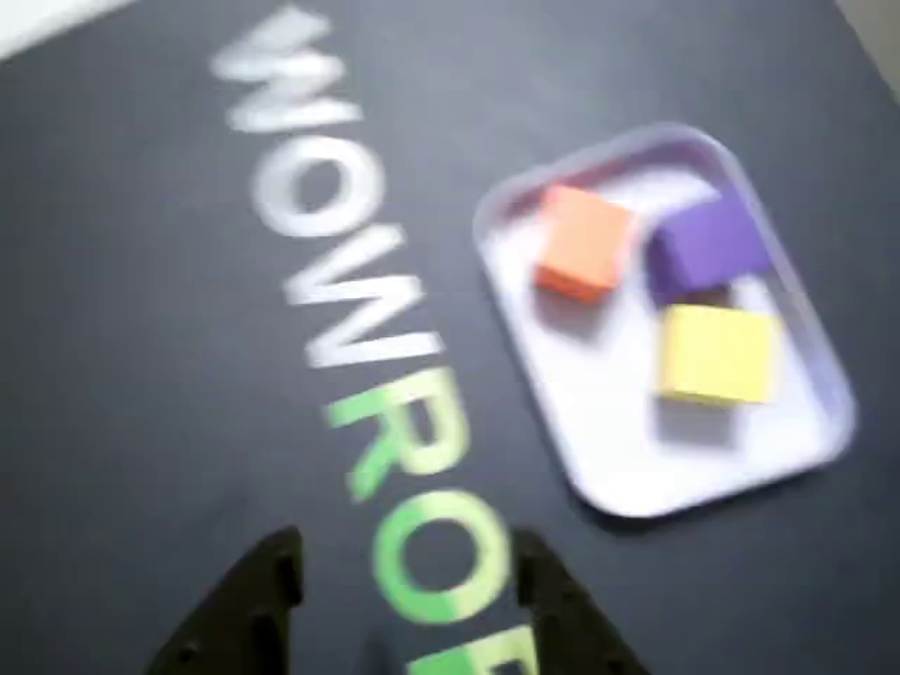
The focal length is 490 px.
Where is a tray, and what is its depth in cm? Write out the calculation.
Location: (619, 485)
Edges: (595, 147), (733, 495)
Size in pixels = √((733 - 595)² + (495 - 147)²) = 374 px
Physical size ≈ 11.1 cm
Distance = focal length × physical size / size in pixels = 490 × 11.1 / 374 = 14.5 cm
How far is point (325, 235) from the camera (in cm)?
16.5
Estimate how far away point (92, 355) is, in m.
0.164
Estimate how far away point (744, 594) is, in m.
0.144
